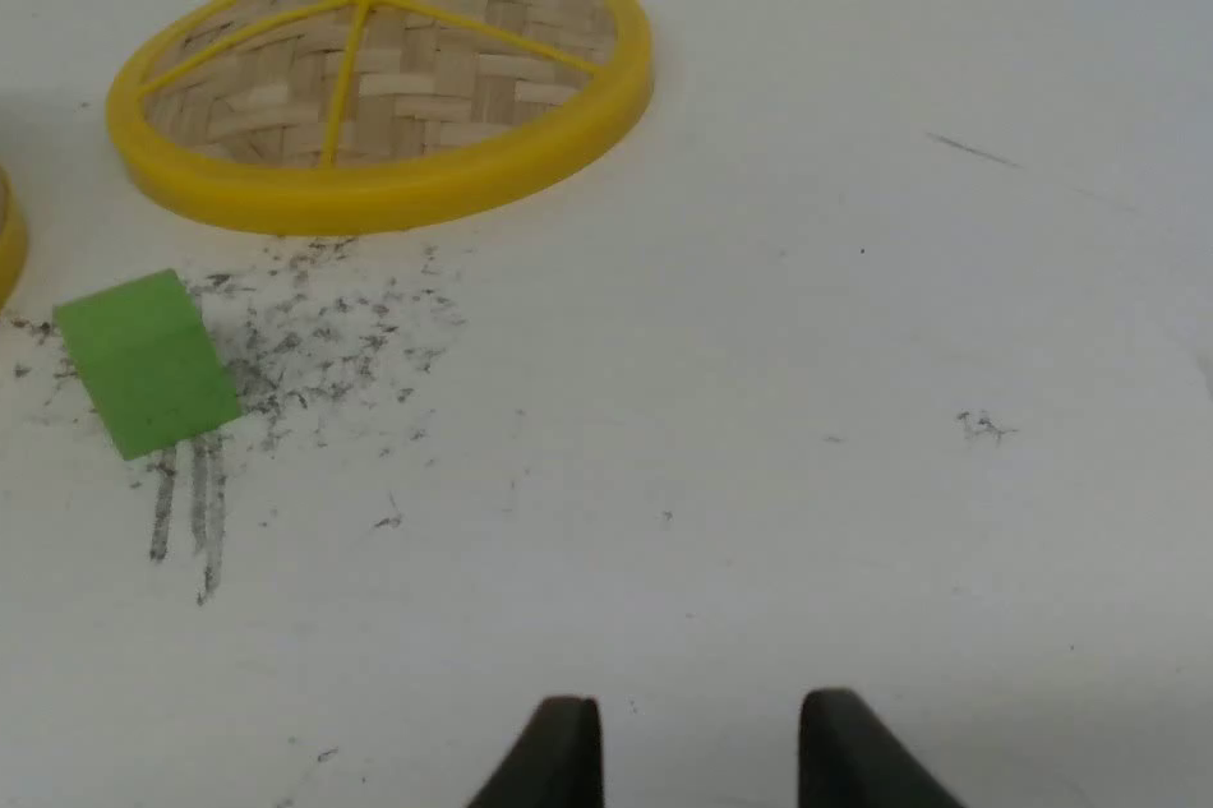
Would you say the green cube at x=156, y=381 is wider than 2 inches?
No.

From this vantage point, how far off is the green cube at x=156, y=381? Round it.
Approximately 32 centimeters.

